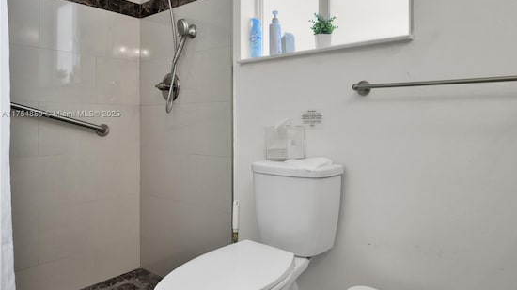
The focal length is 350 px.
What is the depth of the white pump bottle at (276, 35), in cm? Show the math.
Edge pixels: (275, 10), (274, 55)
True size: about 21.0 cm
Apparent size = sqrt((275 - 274)^2 + (55 - 10)^2) = 45 px
Depth = focal length * true size / apparent size = 350 * 21.0 / 45 = 163.3 cm
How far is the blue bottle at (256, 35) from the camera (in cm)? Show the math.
Edge pixels: (256, 17), (256, 58)
True size: about 19.6 cm
Apparent size = 58 - 17 = 41 px
Depth = focal length * true size / apparent size = 350 * 19.6 / 41 = 167.3 cm
